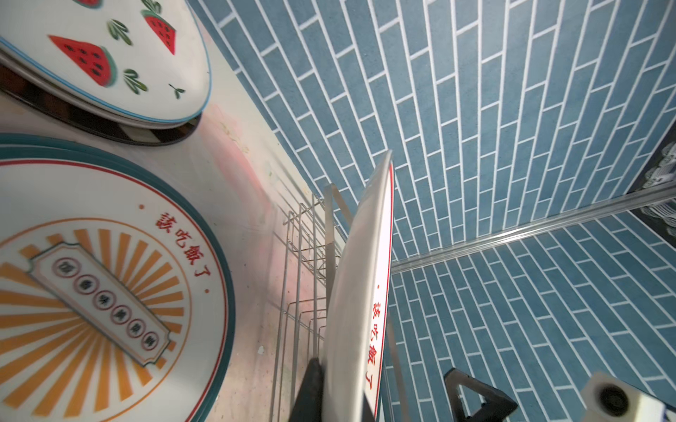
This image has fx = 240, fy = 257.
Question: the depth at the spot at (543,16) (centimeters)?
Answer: roughly 41.1 cm

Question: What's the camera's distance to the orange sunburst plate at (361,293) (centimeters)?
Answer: roughly 8.0 cm

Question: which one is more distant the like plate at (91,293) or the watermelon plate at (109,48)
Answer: the watermelon plate

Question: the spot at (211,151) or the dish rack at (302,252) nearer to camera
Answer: the spot at (211,151)

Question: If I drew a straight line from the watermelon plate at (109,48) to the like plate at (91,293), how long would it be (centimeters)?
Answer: roughly 18.3 cm

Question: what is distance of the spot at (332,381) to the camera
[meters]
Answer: roughly 0.069 m

